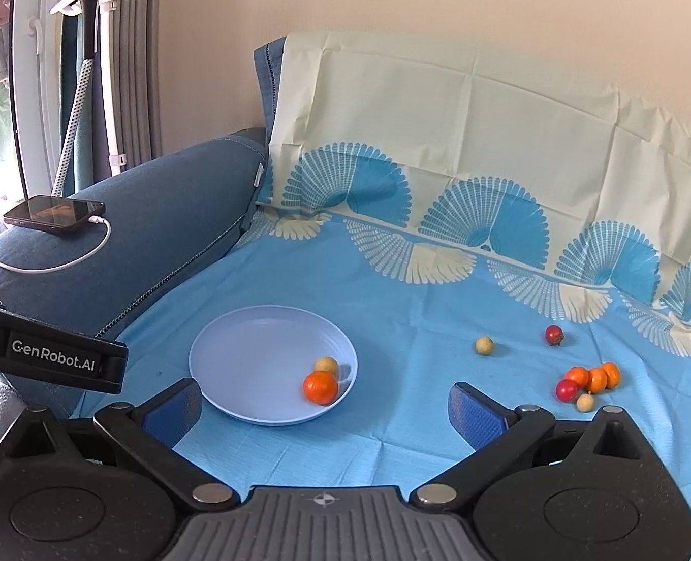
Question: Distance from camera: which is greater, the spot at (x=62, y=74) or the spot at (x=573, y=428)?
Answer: The spot at (x=62, y=74).

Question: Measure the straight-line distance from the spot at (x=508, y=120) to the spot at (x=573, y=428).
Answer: 69.9 centimetres.

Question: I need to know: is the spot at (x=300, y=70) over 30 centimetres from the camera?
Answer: Yes.

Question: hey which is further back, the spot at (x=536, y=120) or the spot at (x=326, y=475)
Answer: The spot at (x=536, y=120).

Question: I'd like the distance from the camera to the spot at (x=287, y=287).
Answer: 57.7 centimetres.

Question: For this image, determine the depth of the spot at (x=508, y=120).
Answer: 63.4 centimetres.

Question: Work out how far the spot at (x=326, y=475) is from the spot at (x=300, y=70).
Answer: 71.8 centimetres.

